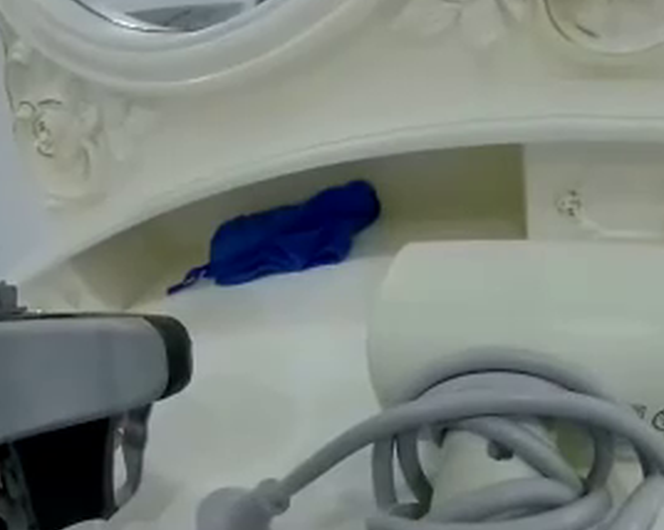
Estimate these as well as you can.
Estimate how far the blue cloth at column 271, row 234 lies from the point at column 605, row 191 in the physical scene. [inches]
9.8

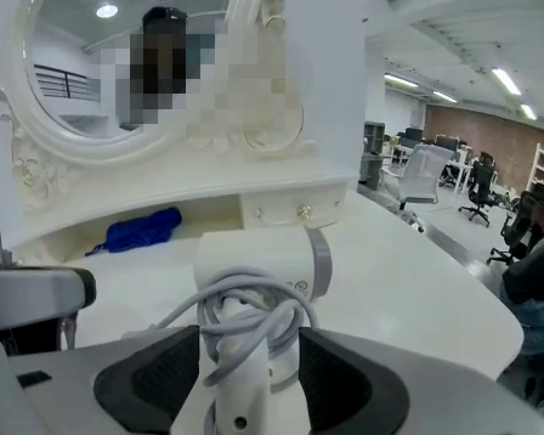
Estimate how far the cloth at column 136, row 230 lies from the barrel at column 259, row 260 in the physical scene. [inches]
10.7

